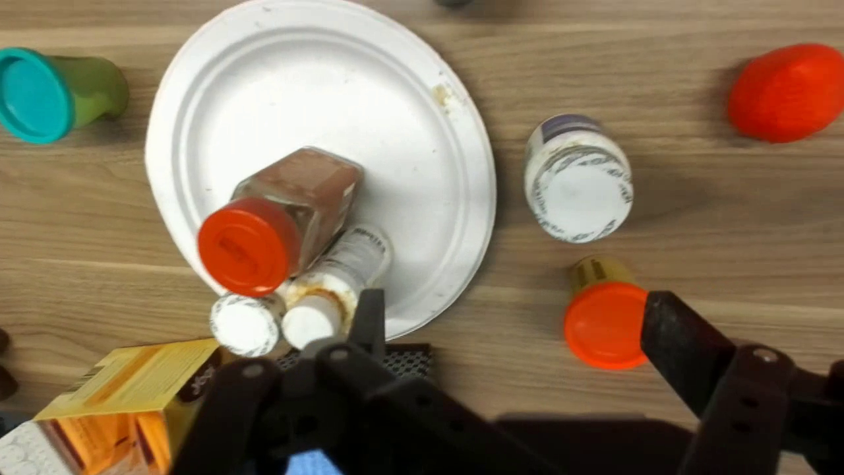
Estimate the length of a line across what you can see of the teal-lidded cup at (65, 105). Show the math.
True span: about 4.4 cm
Edge pixels: (65, 57), (65, 136)
Span in pixels = 136 - 57 = 79 px
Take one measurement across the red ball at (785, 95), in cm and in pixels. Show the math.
True span: about 4.2 cm
Edge pixels: (785, 47), (785, 142)
Span in pixels = 142 - 47 = 95 px
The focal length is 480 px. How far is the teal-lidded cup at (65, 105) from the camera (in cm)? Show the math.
Depth = focal length * true span / span in pixels = 480 * 4.4 / 79 = 26.7 cm
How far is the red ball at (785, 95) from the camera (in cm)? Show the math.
Depth = focal length * true span / span in pixels = 480 * 4.2 / 95 = 21.2 cm
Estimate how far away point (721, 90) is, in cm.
24.9
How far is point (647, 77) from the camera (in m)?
0.253
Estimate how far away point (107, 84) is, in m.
0.294
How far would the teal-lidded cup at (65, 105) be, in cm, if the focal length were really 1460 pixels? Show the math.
Depth = focal length * true span / span in pixels = 1460 * 4.4 / 79 = 81.3 cm
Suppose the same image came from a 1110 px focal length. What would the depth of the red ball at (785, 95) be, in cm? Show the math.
Depth = focal length * true span / span in pixels = 1110 * 4.2 / 95 = 49.1 cm
